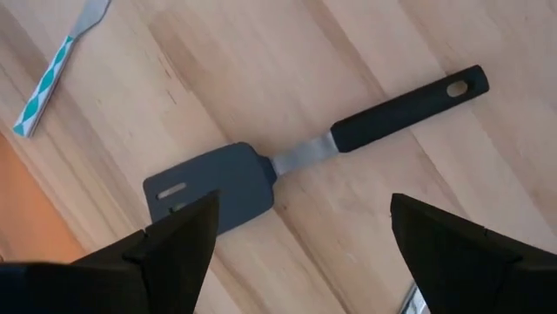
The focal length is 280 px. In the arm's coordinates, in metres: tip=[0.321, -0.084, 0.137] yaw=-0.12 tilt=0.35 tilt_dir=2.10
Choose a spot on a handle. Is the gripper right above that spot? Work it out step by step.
Handle: at (374, 123)
Spot straight below the gripper: (328, 170)
Offset right in the picture ≈ 0.037 m
Offset up in the picture ≈ 0.040 m
Picture right, in the arm's axes = (cos(yaw), sin(yaw)) = (cos(-0.12), sin(-0.12)) = (0.993, -0.120)
Picture up, in the arm's axes = (-sin(yaw), cos(yaw)) = (0.120, 0.993)
Move = offset right × picture right + offset up × picture up = 0.037 × (0.993, -0.120) + 0.040 × (0.120, 0.993) = (0.042, 0.035) m
New position = tip + move = (0.321, -0.084) + (0.042, 0.035) = (0.363, -0.049) m
Distance to move = √(0.042² + 0.035²) = 0.055 m
Lined up (within 0.02 m)? 0.055 ≥ 0.02, so no
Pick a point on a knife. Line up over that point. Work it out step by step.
Knife: at (33, 103)
Spot straight below the gripper: (328, 170)
Offset right in the picture ≈ -0.298 m
Offset up in the picture ≈ 0.065 m
Picture right, in the arm's axes = (cos(yaw), sin(yaw)) = (cos(-0.12), sin(-0.12)) = (0.993, -0.120)
Picture up, in the arm's axes = (-sin(yaw), cos(yaw)) = (0.120, 0.993)
Move = offset right × picture right + offset up × picture up = -0.298 × (0.993, -0.120) + 0.065 × (0.120, 0.993) = (-0.288, 0.100) m
New position = tip + move = (0.321, -0.084) + (-0.288, 0.100) = (0.033, 0.016) m
Distance to move = √((-0.288)² + 0.100²) = 0.305 m
Already lined up (within 0.02 m)? 0.305 ≥ 0.02, so no
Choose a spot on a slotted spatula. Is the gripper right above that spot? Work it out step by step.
Slotted spatula: at (232, 170)
Spot straight below the gripper: (328, 170)
Offset right in the picture ≈ -0.079 m
Offset up in the picture ≈ 0.001 m
Picture right, in the arm's axes = (cos(yaw), sin(yaw)) = (cos(-0.12), sin(-0.12)) = (0.993, -0.120)
Picture up, in the arm's axes = (-sin(yaw), cos(yaw)) = (0.120, 0.993)
Move = offset right × picture right + offset up × picture up = -0.079 × (0.993, -0.120) + 0.001 × (0.120, 0.993) = (-0.078, 0.010) m
New position = tip + move = (0.321, -0.084) + (-0.078, 0.010) = (0.243, -0.074) m
Distance to move = √((-0.078)² + 0.010²) = 0.079 m
Lined up (within 0.02 m)? 0.079 ≥ 0.02, so no
